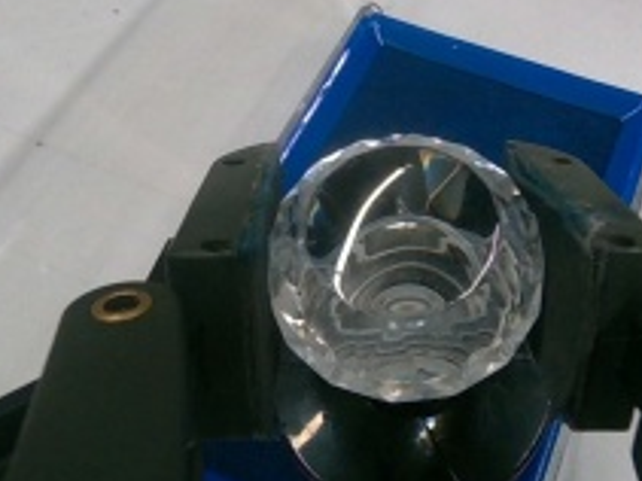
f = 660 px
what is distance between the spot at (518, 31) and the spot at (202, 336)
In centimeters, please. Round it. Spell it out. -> Fifteen centimetres.
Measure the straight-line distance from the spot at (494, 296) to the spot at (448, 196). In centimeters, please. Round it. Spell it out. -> Two centimetres.
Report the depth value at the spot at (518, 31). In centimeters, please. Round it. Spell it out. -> Twenty centimetres.
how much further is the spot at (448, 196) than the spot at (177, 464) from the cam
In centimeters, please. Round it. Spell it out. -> Four centimetres.
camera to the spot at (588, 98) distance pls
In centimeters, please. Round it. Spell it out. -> Sixteen centimetres.
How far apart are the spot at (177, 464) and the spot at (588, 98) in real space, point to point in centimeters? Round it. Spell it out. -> Fourteen centimetres.
